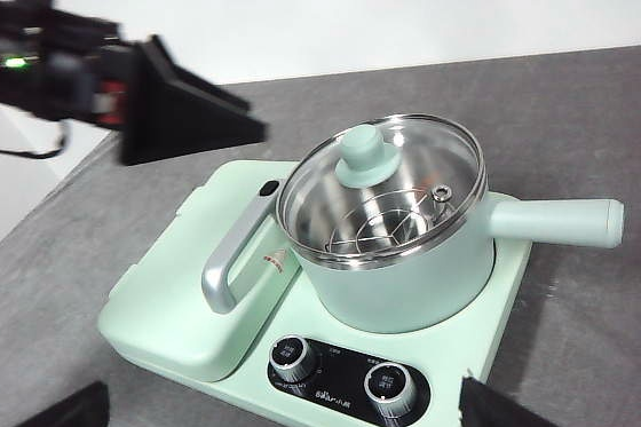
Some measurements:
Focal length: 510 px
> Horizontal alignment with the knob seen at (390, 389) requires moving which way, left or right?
The knob seen at (390, 389)? right.
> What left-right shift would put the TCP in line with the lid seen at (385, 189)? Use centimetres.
Should be 7.3 centimetres to the right.
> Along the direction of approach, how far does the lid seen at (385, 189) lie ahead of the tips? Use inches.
Still 10.5 inches.
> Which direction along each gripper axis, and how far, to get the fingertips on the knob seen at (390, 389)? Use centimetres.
Go 7.3 centimetres to the right, 13.2 centimetres down and 19.9 centimetres forward.
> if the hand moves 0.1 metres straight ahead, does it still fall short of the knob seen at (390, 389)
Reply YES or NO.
YES
